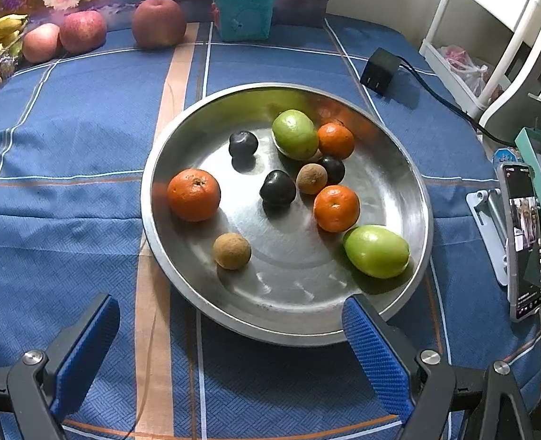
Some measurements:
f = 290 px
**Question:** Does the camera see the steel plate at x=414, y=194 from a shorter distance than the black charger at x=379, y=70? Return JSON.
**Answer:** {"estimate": true}

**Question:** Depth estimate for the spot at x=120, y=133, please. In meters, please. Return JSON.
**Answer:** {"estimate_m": 0.250}

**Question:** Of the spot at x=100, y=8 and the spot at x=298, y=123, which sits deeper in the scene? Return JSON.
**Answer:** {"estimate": "spot at x=100, y=8"}

